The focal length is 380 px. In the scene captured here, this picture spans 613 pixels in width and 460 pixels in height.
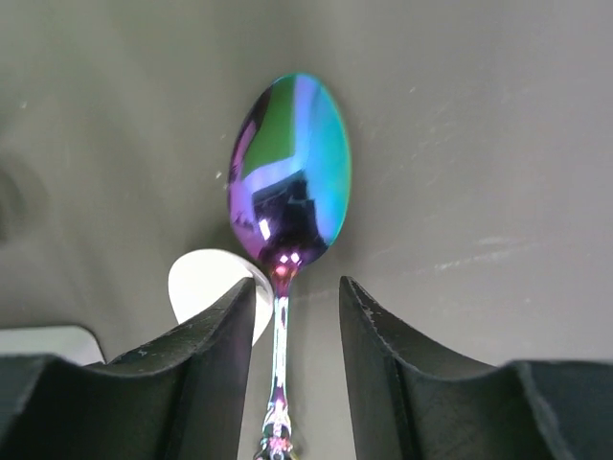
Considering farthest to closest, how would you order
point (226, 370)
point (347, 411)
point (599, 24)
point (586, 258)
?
point (347, 411)
point (586, 258)
point (599, 24)
point (226, 370)

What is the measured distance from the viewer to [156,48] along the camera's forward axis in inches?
5.11

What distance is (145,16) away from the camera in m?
0.126

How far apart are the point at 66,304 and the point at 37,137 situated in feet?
0.253

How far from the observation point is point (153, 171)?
0.482 ft

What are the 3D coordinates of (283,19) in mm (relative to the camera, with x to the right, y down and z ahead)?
(-7, -71, 123)

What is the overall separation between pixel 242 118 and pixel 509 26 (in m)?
0.093

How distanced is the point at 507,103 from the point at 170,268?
14.6 centimetres

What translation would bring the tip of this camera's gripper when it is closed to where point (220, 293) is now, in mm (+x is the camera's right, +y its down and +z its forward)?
(-33, 6, 11)

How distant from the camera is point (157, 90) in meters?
0.135

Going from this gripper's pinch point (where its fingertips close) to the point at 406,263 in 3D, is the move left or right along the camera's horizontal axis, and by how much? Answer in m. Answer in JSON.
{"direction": "right", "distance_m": 0.045}

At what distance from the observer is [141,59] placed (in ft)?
0.432

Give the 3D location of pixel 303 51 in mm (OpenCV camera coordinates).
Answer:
(-1, -62, 127)

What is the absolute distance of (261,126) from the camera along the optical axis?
0.127 meters

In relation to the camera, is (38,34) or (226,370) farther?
(38,34)

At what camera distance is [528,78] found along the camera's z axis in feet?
0.407

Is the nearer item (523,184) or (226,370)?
(226,370)

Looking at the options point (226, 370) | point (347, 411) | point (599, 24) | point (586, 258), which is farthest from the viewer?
point (347, 411)

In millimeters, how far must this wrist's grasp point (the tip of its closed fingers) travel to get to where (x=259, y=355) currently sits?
50

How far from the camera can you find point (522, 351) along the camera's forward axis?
165 mm

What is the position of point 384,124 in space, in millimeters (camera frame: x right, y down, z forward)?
(28, -39, 133)

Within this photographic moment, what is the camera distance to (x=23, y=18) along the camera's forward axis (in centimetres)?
13.0

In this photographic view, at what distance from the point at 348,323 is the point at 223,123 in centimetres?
8.4

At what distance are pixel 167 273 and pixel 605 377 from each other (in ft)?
0.518

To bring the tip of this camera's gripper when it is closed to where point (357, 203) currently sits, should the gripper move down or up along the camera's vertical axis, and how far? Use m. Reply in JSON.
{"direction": "up", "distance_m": 0.032}

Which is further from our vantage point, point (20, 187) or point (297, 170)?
point (20, 187)
